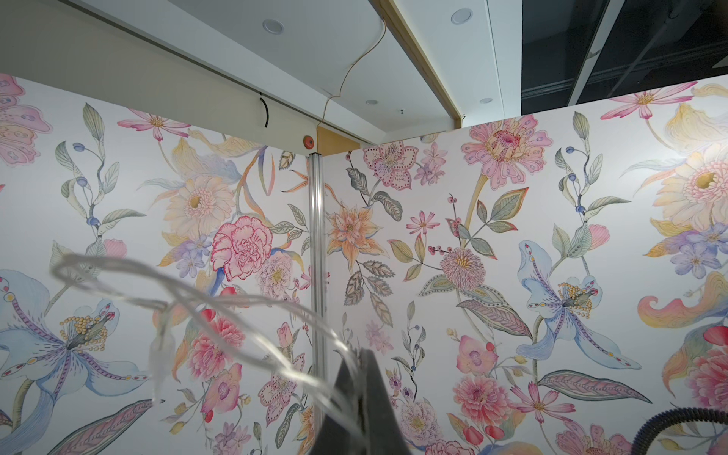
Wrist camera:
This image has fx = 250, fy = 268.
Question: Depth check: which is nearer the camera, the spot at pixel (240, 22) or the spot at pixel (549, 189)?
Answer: The spot at pixel (549, 189).

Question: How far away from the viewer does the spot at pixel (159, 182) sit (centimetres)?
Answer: 48.7 cm.

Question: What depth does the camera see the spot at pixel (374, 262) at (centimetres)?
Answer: 74.1 cm.

